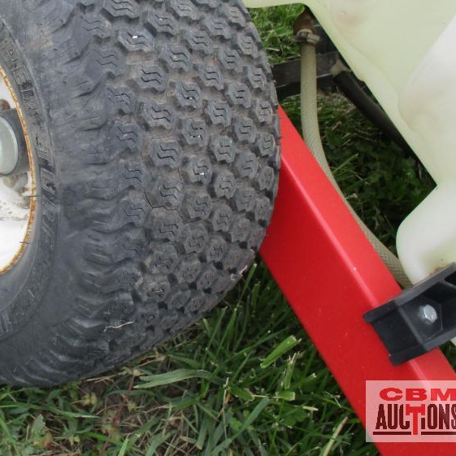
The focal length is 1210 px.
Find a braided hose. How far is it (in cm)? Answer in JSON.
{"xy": [320, 154], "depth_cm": 128.1}
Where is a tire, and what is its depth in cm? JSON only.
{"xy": [89, 119], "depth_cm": 101.0}
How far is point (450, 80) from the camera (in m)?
1.011
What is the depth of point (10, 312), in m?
1.130
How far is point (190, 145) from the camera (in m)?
1.036
